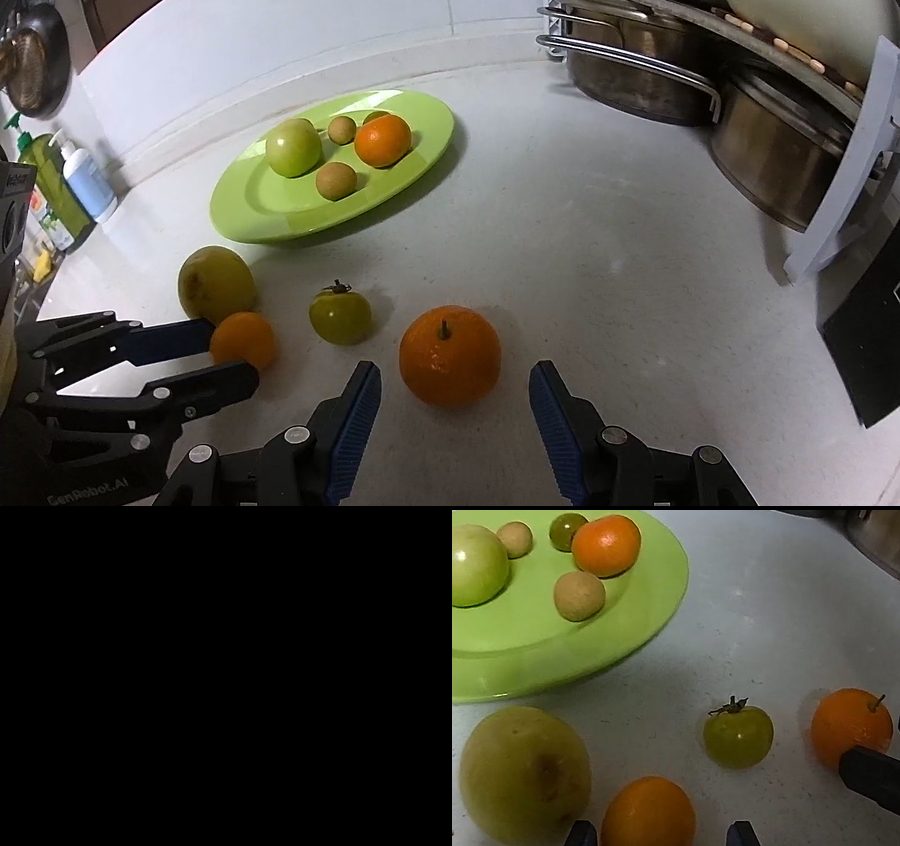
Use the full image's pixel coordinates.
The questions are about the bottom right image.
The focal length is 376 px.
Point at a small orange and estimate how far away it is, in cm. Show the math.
Pixel: (646, 829)
Edges: (603, 820), (692, 842)
Apparent size = √((692 - 603)² + (842 - 820)²) = 92 px
Real size ≈ 3.1 cm
Depth = focal length × real size / apparent size = 376 × 3.1 / 92 = 12.7 cm
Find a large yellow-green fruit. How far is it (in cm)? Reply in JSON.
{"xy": [524, 774], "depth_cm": 10.3}
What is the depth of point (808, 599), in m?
0.247
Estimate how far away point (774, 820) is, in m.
0.154
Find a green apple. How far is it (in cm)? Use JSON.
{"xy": [468, 574], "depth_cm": 17.1}
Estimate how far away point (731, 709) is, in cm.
15.3
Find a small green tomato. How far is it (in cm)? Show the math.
Pixel: (737, 737)
Edges: (708, 714), (765, 756)
Apparent size = √((765 - 708)² + (756 - 714)²) = 71 px
Real size ≈ 3.0 cm
Depth = focal length × real size / apparent size = 376 × 3.0 / 71 = 15.9 cm
